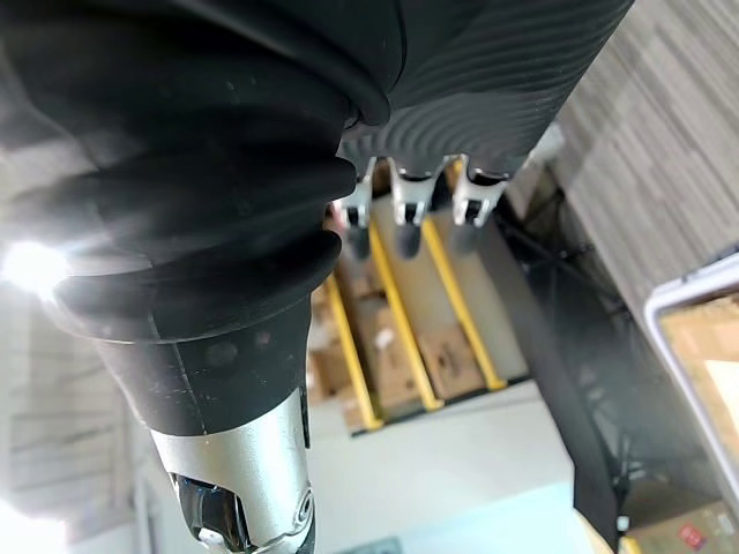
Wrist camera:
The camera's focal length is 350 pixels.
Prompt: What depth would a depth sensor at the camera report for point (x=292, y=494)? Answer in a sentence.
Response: Relative to the camera, point (x=292, y=494) sits at a depth of 95 mm.

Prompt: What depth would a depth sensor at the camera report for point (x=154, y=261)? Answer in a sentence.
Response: Relative to the camera, point (x=154, y=261) sits at a depth of 53 mm.

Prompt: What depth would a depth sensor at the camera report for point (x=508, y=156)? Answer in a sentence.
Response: Relative to the camera, point (x=508, y=156) sits at a depth of 102 mm.

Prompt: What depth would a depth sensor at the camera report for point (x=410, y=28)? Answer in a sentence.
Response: Relative to the camera, point (x=410, y=28) sits at a depth of 53 mm.

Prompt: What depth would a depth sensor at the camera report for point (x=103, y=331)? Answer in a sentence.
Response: Relative to the camera, point (x=103, y=331) sits at a depth of 56 mm.

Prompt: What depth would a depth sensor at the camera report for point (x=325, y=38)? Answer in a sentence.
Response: Relative to the camera, point (x=325, y=38) sits at a depth of 46 mm.

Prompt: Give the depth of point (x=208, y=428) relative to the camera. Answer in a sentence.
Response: Looking through the camera, point (x=208, y=428) is about 77 mm away.

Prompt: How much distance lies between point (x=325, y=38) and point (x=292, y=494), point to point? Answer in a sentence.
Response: Point (x=292, y=494) lies at a distance from point (x=325, y=38) of about 102 mm.

